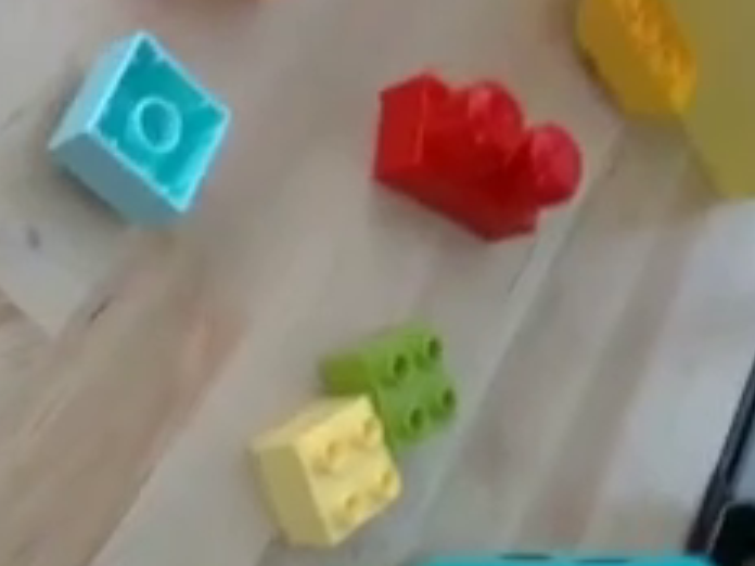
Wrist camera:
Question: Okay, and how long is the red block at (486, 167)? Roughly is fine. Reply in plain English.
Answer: Approximately 6 centimetres.

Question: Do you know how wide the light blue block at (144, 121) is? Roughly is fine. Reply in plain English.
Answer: I'd say 4 centimetres.

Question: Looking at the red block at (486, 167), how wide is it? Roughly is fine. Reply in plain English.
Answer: It's about 4 centimetres across.

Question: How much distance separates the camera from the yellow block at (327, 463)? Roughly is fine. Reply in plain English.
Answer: I'd estimate 28 centimetres.

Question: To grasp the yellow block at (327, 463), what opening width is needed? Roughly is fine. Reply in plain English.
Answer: About 4 centimetres, judging by the image.

